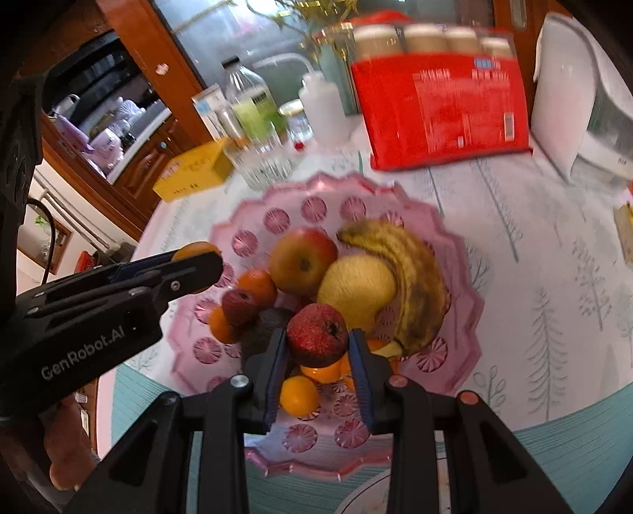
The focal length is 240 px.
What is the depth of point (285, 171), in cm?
34.9
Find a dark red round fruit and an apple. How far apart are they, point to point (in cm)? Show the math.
Dark red round fruit: pixel (317, 331), depth ≈ 11.3 cm
Apple: pixel (302, 257), depth ≈ 21.2 cm
Difference in the image plane ≈ 4.3 cm
Depth difference = 21.2 - 11.3 = 9.9 cm
Total distance = √(difference in the image plane² + depth difference²) = √(4.3² + 9.9²) = 10.8 cm
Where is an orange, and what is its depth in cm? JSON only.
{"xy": [300, 393], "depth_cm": 17.1}
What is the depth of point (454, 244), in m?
0.17
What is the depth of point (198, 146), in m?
0.54
